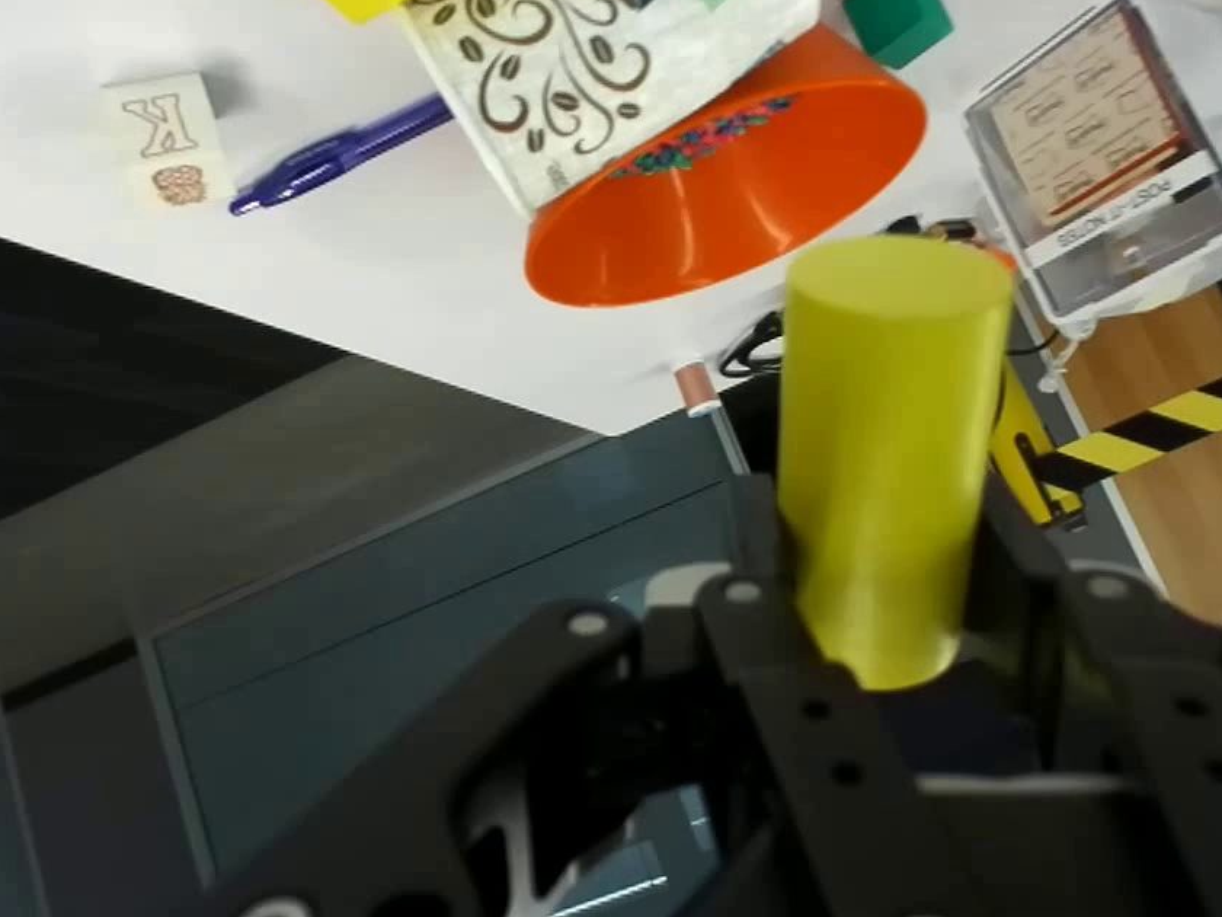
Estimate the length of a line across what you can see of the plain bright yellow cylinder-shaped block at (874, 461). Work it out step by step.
Actual span ≈ 2.7 cm
Edges: (781, 450), (984, 475)
Apparent span = √((984 − 781)² + (475 − 450)²) = 205 px
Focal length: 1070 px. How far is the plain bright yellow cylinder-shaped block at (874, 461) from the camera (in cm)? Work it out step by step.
Depth = focal length × actual span ÷ apparent span = 1070 × 2.7 ÷ 205 = 14.1 cm
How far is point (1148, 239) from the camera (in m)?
0.523
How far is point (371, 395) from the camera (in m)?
2.534
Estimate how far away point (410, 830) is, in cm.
8.8
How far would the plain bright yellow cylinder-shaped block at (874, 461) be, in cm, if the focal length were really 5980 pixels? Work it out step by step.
Depth = focal length × actual span ÷ apparent span = 5980 × 2.7 ÷ 205 = 78.8 cm
